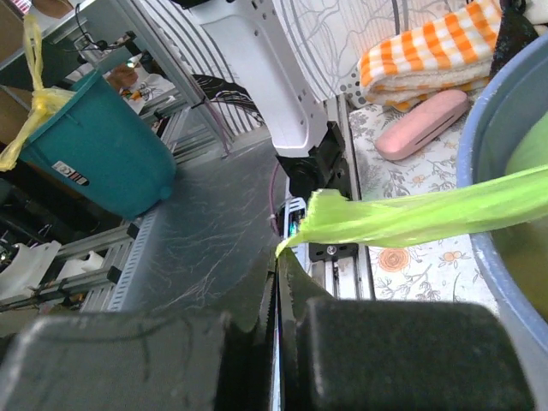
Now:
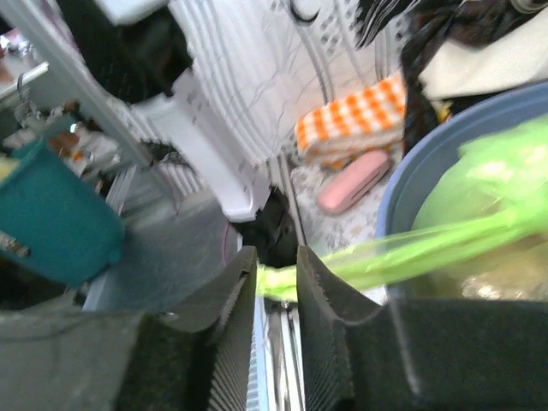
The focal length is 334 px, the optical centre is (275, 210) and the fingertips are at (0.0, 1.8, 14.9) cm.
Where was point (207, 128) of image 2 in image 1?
[269, 46]
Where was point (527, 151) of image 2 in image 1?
out of view
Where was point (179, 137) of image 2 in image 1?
[236, 48]
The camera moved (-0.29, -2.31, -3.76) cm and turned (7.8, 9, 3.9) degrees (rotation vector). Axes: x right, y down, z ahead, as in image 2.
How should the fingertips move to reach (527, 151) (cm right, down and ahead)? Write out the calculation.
Same point in image 1: out of view, so can't triangulate
Depth ≈ 15.8 cm
Right of the camera ≈ 12.1 cm
Down from the camera ≈ -2.8 cm
From the fingertips = (right, down, depth) − fingertips = (12.1, -2.8, 15.8) − (0.0, 1.8, 14.9) = (12.1, -4.6, 0.9) cm
Between the fingers? no
